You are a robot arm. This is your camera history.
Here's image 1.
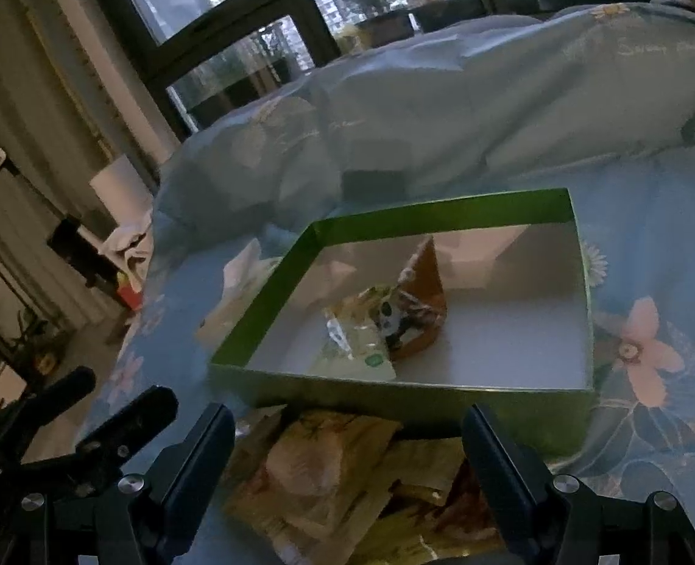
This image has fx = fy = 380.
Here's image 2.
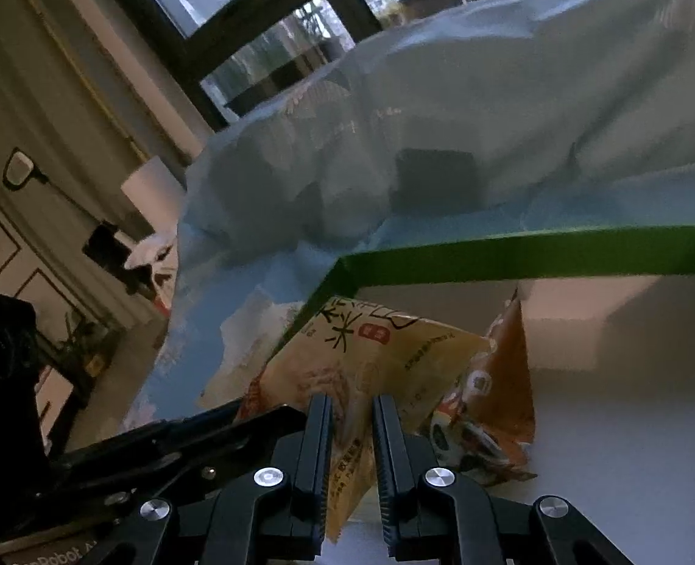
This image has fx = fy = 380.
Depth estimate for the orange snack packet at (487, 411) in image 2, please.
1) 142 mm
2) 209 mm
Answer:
1
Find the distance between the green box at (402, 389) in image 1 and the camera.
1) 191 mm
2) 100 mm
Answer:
1
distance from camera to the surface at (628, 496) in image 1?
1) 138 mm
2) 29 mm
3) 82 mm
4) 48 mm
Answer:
1
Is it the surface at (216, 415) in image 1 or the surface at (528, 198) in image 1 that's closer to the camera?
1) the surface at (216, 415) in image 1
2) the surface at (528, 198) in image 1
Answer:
1
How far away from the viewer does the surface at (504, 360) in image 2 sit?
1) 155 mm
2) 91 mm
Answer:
1
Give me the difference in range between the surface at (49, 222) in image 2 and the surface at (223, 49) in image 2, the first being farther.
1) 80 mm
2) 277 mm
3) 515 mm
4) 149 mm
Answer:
3
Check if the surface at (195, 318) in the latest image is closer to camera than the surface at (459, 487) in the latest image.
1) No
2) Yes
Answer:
1
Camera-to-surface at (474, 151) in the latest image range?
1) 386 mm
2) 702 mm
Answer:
1
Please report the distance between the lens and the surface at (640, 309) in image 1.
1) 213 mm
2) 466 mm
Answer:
1
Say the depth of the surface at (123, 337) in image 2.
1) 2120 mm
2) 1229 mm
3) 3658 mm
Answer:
1
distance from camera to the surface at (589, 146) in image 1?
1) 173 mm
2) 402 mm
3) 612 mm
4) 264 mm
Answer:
2
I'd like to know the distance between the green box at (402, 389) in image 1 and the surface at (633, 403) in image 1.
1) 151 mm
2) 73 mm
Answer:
1
